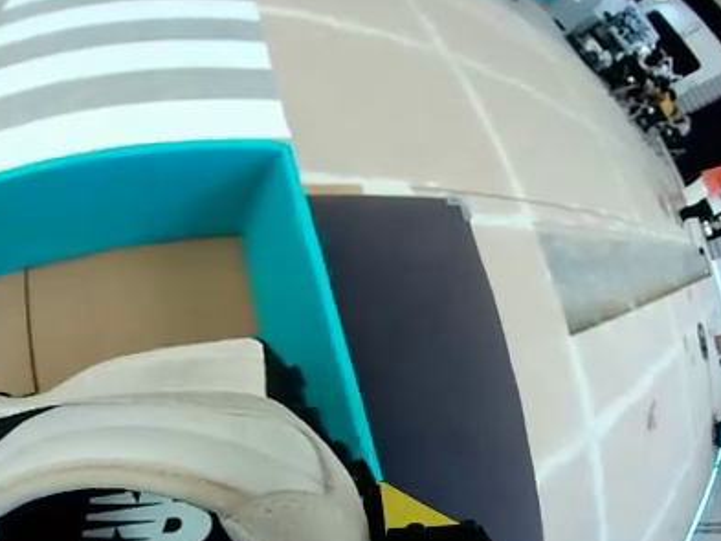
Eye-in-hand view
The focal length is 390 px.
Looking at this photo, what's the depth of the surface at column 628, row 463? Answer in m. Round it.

1.9 meters

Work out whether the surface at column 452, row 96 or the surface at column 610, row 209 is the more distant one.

The surface at column 610, row 209

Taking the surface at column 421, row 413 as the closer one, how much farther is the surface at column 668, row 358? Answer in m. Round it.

2.3 meters

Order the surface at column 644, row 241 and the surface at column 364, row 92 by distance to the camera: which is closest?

The surface at column 364, row 92

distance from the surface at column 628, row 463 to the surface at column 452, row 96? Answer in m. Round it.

2.6 meters

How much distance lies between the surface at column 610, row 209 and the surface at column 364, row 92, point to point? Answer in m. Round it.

2.4 meters

